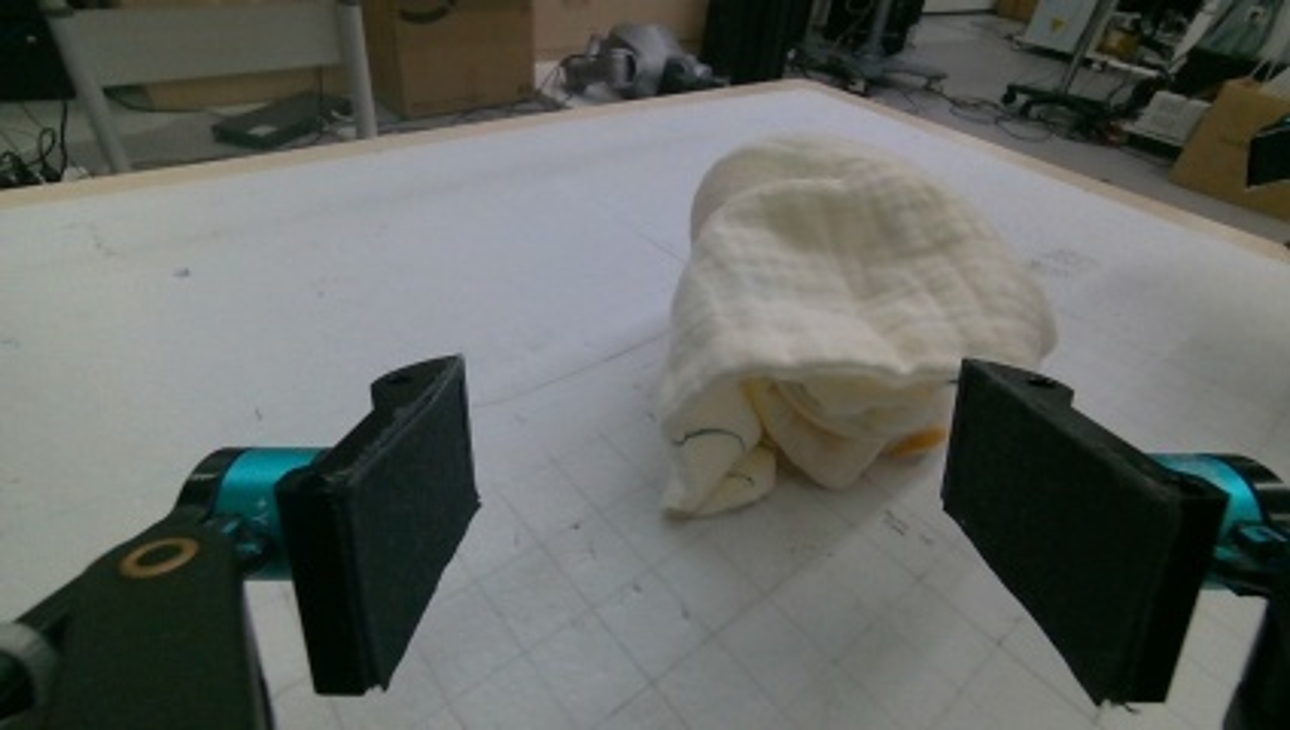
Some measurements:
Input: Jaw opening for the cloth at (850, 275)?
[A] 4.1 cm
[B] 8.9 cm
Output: B
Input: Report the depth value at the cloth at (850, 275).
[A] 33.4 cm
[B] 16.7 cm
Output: B
